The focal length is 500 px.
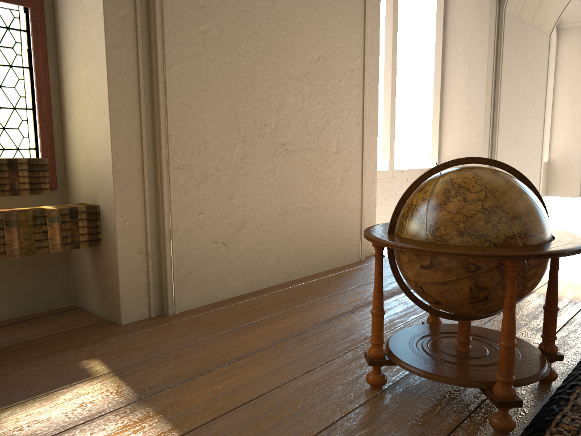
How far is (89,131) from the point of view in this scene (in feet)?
14.2

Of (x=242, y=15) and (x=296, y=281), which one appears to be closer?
(x=242, y=15)

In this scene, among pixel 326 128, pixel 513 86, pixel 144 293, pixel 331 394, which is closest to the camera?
pixel 331 394

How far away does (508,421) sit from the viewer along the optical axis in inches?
103

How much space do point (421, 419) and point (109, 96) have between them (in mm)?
3317

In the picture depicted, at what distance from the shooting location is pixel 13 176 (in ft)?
12.6

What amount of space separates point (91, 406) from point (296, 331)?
5.72 feet

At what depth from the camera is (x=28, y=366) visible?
3535 mm

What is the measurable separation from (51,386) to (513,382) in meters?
2.78

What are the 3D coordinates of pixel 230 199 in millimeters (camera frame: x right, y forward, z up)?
(-604, 5026, 285)

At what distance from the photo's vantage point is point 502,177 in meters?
2.83

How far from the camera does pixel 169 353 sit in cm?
373

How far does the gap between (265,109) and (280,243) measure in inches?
57.6

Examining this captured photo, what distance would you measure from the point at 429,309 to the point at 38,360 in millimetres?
2757

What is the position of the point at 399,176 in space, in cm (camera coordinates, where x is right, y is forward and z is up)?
(204, 940, 96)

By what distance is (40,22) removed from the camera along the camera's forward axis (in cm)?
444

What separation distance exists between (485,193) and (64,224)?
3.27 m

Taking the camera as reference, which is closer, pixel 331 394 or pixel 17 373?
pixel 331 394

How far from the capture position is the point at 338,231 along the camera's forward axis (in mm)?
6440

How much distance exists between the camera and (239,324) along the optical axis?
4.36 meters

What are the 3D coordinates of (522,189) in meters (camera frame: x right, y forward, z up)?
(1.29, 2.80, 0.22)

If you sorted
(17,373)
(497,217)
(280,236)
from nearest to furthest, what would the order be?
1. (497,217)
2. (17,373)
3. (280,236)

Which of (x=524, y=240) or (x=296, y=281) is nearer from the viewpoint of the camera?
(x=524, y=240)
